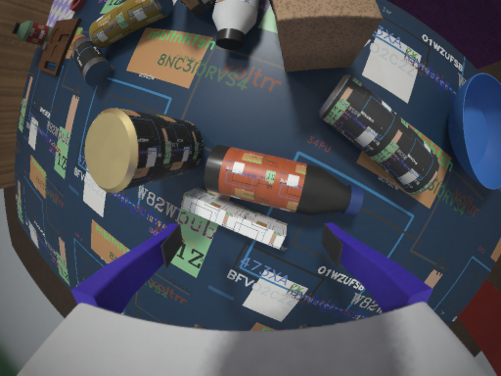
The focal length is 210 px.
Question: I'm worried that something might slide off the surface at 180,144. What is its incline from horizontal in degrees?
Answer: 90°

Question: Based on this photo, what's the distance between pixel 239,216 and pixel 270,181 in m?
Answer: 0.054 meters

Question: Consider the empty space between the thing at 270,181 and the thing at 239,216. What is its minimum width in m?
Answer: 0.012 meters

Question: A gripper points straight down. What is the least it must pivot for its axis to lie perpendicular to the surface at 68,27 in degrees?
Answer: 1°

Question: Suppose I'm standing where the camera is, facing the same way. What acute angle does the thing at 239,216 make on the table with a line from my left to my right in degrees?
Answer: 20°

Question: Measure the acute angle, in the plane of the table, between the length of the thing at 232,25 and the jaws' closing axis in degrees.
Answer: 82°

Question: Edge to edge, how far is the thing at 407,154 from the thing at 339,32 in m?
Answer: 0.019 meters

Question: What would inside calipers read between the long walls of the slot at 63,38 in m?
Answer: 0.018 meters

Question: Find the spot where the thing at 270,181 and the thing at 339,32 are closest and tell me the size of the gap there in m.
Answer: 0.094 meters

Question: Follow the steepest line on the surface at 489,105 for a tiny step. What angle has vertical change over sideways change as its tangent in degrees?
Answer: 59°

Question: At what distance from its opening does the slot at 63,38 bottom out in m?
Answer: 0.008 meters

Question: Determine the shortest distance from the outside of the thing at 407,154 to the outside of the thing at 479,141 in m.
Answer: 0.034 meters

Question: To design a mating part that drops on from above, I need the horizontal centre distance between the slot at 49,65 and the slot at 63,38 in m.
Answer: 0.072 meters

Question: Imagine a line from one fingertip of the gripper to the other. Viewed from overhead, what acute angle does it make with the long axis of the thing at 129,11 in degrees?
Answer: 5°

